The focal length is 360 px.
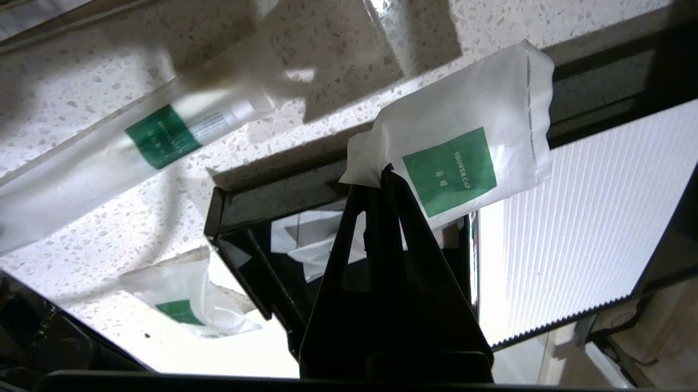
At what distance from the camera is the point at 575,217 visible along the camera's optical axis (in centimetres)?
22.6

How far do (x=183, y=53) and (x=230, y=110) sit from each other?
3.4cm

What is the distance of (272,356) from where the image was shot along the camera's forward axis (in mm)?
348

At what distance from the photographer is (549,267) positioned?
25.8 centimetres

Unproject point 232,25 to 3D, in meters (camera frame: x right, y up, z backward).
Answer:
(-0.056, 0.085, -0.171)

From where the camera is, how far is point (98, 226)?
0.220 metres

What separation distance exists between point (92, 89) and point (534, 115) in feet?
0.662

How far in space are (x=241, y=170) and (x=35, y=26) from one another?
0.111 meters

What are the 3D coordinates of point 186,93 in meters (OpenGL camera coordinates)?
(-0.082, 0.054, -0.178)

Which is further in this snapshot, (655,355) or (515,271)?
(655,355)

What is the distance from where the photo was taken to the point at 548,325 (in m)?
0.316

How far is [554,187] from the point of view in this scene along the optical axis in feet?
0.660

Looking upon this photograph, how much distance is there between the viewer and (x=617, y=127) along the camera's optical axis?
18.5 cm

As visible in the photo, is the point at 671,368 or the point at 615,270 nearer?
the point at 615,270

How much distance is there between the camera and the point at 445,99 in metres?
0.134

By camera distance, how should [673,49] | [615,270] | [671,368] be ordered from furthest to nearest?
[671,368], [615,270], [673,49]

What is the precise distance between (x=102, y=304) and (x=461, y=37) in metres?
0.303
